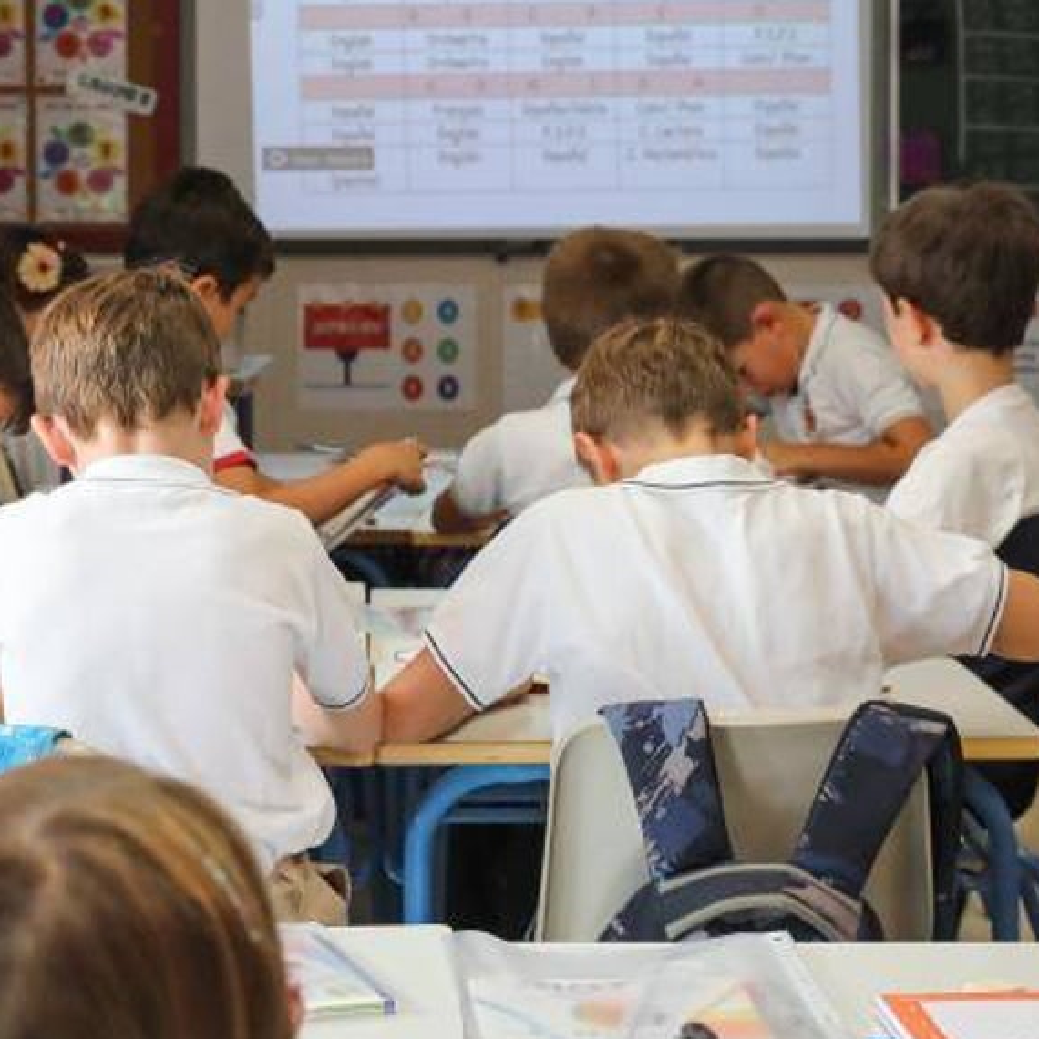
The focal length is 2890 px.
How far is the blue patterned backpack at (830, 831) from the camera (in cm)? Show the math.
Edge pixels: (639, 820), (966, 822)
True span ≈ 28.8 cm
Apparent span = √((966 − 639)² + (822 − 820)²) = 327 px
Distance from the camera = focal length × true span / apparent span = 2890 × 28.8 / 327 = 254.5 cm
